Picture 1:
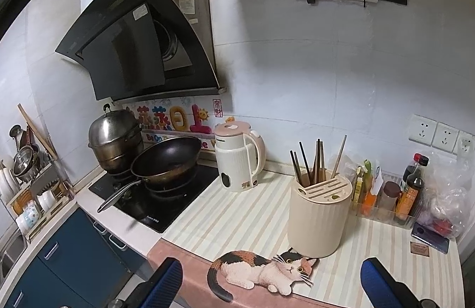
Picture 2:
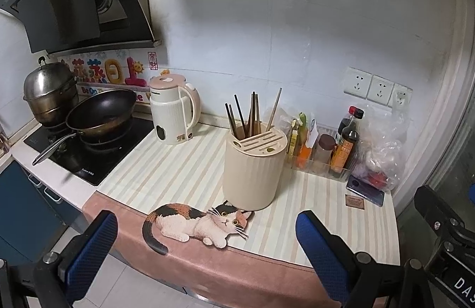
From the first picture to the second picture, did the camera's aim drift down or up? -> down
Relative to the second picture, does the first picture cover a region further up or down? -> up
